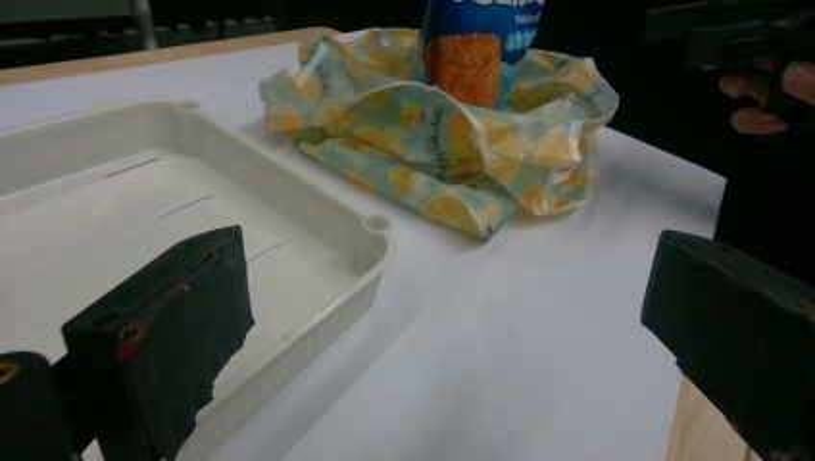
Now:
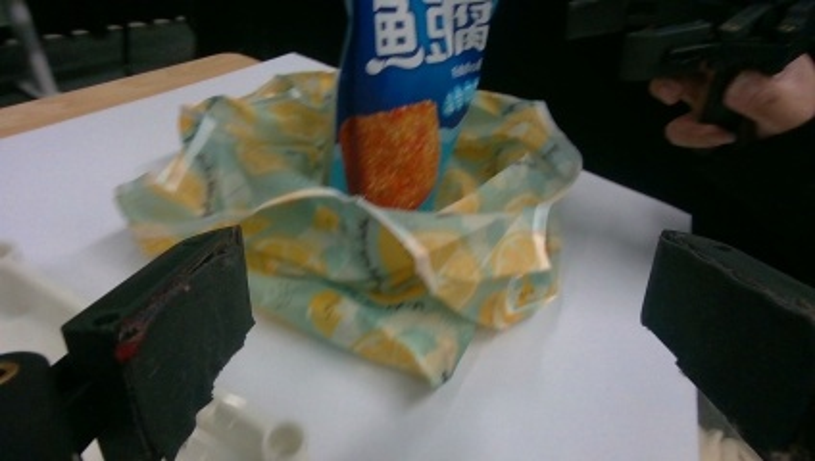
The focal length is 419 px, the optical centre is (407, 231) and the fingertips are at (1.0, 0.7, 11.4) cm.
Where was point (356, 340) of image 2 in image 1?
[423, 198]
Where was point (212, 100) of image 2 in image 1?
[323, 38]
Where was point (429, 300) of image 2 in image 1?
[481, 181]
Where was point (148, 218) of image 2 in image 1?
[282, 101]
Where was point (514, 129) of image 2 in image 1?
[563, 77]
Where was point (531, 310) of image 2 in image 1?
[563, 213]
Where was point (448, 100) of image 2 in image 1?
[510, 39]
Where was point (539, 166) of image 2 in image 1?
[582, 105]
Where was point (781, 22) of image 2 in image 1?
out of view
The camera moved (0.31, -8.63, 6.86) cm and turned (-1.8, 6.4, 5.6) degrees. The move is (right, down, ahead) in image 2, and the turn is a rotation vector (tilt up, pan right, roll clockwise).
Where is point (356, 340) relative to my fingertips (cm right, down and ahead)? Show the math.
Same point in image 1: (423, 198)
Lens distortion: small
Without the rotation = (423, 198) rotated by (1.8, -6.4, -5.6) degrees = (372, 186)
Disparity in y = 186 − 340 = -154 px
Pixels from centre = 186 − 231 = -45 px
Depth = (focal length × move down − pixels from centre × move ahead) / disparity = (419 × (-8.63) − (-45) × 6.86) / (-154) = (-3615.97 − (-308.7)) / (-154) = -3307.27 / (-154) = 21.5 cm
Right of the camera = (x − centre x) × depth / focal length = (356 − 407) × 21.5 / 419 = -2.6 cm
Down from the camera = (y − centre y) × depth / focal length = (340 − 231) × 21.5 / 419 = 5.6 cm
Offset = (right, down, depth) − fingertips = (-2.6, 5.6, 21.5) − (1.0, 0.7, 11.4) = (-3.6, 4.9, 10.1) cm
Would closing now pinch that exact spot? no
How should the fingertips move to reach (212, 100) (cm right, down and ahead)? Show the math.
Same point in image 1: (323, 38)
Lens distortion: small
Without the rotation = (323, 38) rotated by (1.8, -6.4, -5.6) degrees = (251, 27)
Disparity in y = 27 − 100 = -73 px
Pixels from centre = 27 − 231 = -204 px
Depth = (focal length × move down − pixels from centre × move ahead) / disparity = (419 × (-8.63) − (-204) × 6.86) / (-73) = (-3615.97 − (-1399.44)) / (-73) = -2216.53 / (-73) = 30.4 cm
Right of the camera ≈ -14.3 cm
Down from the camera ≈ -9.5 cm
Offset = (right, down, depth) − fingertips = (-14.3, -9.5, 30.4) − (1.0, 0.7, 11.4) = (-15.3, -10.2, 19.0) cm
Would closing now pinch that exact spot? no
